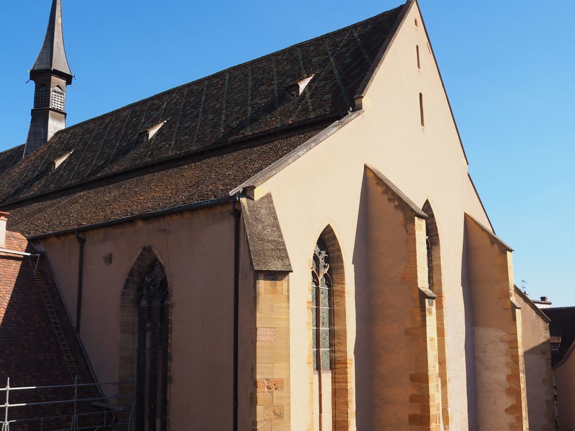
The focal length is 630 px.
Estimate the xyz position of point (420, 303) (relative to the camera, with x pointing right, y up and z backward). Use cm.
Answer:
(279, -185, -1336)

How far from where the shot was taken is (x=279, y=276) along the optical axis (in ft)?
36.3

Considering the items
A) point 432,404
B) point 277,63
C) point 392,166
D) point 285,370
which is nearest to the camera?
point 285,370

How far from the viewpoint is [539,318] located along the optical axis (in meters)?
20.1

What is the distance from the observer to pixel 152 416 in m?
13.5

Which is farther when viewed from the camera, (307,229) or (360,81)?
(360,81)

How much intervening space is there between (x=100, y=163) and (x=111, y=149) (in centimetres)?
84

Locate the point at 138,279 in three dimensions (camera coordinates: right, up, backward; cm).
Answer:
(-342, -145, -1435)

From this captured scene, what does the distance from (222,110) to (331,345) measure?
899 centimetres

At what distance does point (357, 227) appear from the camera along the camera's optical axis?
46.5 ft

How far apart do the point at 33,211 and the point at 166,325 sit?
8.72 m

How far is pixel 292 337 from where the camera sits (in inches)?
458

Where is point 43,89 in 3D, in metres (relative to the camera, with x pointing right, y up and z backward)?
(-11.59, 5.99, -29.82)

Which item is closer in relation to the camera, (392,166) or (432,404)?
(432,404)

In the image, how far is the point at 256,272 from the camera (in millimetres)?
10874

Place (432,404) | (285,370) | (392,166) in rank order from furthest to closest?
(392,166)
(432,404)
(285,370)

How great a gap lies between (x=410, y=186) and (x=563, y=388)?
14174mm

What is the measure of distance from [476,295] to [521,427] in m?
3.63

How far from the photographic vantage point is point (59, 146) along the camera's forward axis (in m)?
25.6

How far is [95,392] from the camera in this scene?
14.2m

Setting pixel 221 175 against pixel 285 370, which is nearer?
pixel 285 370

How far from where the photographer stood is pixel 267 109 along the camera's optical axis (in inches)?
692

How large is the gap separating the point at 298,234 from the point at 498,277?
7994mm
